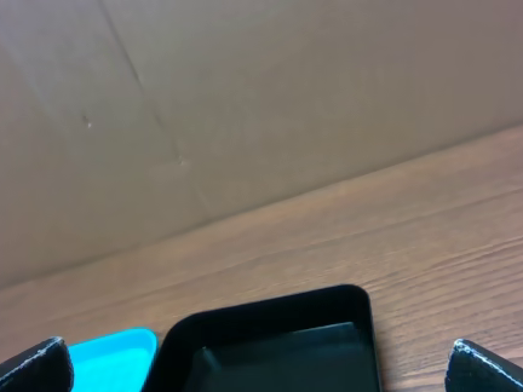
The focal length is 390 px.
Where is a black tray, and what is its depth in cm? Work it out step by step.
Location: (275, 355)
Edge pixels: (155, 360), (377, 360)
Apparent size = 377 - 155 = 222 px
Physical size ≈ 18.7 cm
Distance = focal length * physical size / apparent size = 390 * 18.7 / 222 = 32.9 cm
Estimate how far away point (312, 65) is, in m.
0.534
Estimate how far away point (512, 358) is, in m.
0.266
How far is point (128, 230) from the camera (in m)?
0.673
